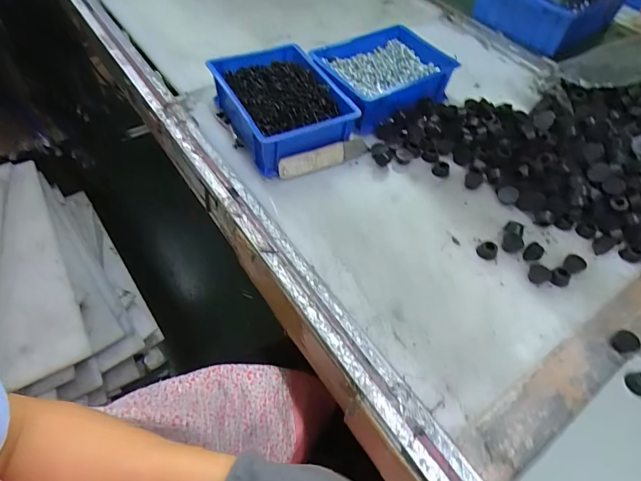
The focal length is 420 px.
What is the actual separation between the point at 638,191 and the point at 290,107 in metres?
0.45

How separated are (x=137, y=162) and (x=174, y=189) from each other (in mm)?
117

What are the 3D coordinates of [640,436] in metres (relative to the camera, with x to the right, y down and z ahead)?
(0.287, 0.176, 0.375)

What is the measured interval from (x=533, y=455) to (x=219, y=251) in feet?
3.41

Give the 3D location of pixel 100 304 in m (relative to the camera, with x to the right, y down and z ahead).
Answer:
(-0.483, 0.140, 0.917)

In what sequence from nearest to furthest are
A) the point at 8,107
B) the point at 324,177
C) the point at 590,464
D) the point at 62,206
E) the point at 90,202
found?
the point at 590,464
the point at 324,177
the point at 8,107
the point at 62,206
the point at 90,202

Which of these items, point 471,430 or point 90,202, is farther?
point 90,202

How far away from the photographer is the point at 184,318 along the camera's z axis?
4.567 ft

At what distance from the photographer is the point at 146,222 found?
1.27 meters

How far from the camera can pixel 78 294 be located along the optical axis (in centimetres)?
89.6

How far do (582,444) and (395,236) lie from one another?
270 mm

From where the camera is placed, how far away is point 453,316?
1.487ft

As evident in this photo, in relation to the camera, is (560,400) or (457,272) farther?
(457,272)

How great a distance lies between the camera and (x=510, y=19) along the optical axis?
903 millimetres

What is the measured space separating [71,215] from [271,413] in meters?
0.88

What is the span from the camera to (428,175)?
1.920ft

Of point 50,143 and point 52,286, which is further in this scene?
point 50,143

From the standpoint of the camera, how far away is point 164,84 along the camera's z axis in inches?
25.26

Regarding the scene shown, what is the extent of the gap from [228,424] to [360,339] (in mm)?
183

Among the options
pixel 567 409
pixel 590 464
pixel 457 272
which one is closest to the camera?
pixel 590 464

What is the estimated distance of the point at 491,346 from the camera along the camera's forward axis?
1.412 feet

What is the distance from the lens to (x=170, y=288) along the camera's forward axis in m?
1.38

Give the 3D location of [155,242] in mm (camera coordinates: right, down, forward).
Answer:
(-520, 7, 1313)
